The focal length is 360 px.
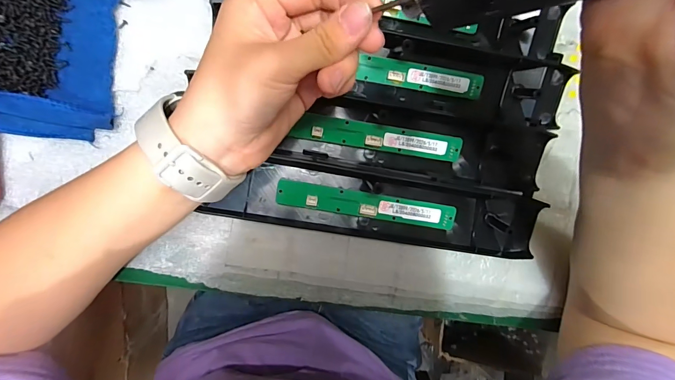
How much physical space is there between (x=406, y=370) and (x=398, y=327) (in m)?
0.06

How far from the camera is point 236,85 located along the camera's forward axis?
16.9 centimetres

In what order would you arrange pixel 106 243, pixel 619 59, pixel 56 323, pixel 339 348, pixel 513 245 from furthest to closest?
pixel 339 348, pixel 513 245, pixel 56 323, pixel 106 243, pixel 619 59

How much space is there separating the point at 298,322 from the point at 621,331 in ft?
1.03

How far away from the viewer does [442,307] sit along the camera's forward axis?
29.7 centimetres

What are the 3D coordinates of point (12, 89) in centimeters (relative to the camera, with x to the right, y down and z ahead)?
(-22.6, -7.0, 24.9)

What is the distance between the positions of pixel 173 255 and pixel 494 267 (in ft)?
0.84

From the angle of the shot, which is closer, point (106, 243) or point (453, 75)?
point (106, 243)

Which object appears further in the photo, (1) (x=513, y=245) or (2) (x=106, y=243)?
(1) (x=513, y=245)

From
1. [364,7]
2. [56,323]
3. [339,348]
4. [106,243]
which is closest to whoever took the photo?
[364,7]

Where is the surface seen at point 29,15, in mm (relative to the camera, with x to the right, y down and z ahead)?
(-212, -120, 248)

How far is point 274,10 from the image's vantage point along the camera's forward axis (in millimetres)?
186

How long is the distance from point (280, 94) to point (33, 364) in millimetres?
236

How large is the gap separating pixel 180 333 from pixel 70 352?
0.28 m

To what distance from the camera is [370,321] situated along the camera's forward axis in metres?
0.48

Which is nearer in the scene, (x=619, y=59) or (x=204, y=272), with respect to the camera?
(x=619, y=59)

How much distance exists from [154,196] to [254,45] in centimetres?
9.9

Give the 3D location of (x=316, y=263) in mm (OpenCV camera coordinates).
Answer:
(-16, 58, 284)

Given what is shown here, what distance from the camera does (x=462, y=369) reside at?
1.03 meters

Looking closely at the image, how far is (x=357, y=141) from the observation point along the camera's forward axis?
0.28 meters

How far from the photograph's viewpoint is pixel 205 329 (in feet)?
1.47

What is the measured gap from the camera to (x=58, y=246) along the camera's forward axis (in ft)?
0.67

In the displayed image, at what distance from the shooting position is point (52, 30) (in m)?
0.25
